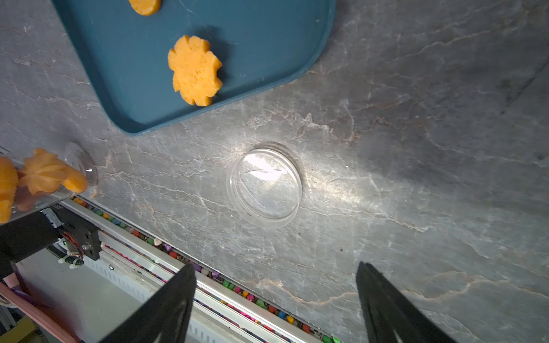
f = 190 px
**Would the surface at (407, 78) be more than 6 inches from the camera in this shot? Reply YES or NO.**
NO.

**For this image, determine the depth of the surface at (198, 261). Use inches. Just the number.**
9.8

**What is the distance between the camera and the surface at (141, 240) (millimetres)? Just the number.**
295

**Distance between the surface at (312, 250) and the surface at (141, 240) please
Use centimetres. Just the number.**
27.1

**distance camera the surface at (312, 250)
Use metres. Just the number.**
0.175

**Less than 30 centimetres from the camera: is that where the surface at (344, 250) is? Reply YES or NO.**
YES.

